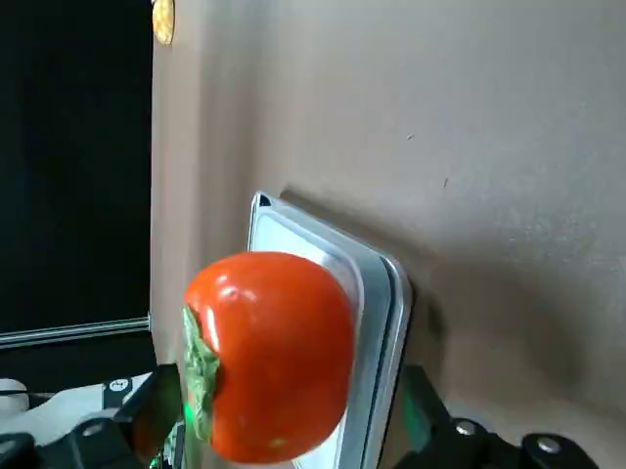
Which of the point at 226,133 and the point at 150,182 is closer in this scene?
the point at 226,133

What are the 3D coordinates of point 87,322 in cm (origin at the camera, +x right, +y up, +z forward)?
(-75.3, -28.9, 124.8)

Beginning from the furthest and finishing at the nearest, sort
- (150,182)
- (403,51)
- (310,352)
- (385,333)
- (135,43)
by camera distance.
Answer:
(150,182), (135,43), (403,51), (385,333), (310,352)

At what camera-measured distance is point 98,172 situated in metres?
1.115

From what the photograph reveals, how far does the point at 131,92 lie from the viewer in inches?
42.64

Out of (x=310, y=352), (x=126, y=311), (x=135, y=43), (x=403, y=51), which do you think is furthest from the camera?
(x=126, y=311)

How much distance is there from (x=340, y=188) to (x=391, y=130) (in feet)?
0.184

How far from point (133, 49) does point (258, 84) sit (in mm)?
902

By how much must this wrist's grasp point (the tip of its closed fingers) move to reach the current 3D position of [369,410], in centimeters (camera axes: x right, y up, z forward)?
(3.5, -2.9, 2.5)

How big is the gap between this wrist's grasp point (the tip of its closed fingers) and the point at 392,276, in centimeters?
5.8

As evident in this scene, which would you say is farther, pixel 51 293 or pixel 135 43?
pixel 51 293

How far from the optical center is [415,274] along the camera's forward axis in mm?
185

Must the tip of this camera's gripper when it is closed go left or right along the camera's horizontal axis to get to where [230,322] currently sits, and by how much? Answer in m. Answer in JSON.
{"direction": "left", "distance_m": 0.021}

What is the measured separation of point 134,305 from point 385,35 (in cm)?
131.1

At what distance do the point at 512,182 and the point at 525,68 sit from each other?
0.132ft

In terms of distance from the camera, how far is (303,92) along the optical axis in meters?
0.285

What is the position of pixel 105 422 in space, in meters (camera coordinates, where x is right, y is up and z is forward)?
(-0.055, -0.049, 0.099)

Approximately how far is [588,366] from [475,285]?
4.6cm

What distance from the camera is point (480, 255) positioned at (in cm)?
15.3

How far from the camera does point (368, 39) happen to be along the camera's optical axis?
21.4 centimetres

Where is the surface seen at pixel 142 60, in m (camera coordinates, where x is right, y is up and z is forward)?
(-0.488, 0.501, 1.068)

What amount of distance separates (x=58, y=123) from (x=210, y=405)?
1.193 m

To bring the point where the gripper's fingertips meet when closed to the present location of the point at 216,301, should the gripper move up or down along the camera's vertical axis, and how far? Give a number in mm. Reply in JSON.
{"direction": "up", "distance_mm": 31}

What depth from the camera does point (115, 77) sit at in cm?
105.8

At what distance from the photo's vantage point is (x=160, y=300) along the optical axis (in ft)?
3.520

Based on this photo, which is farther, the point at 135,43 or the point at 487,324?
the point at 135,43

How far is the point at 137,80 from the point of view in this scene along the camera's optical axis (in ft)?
3.539
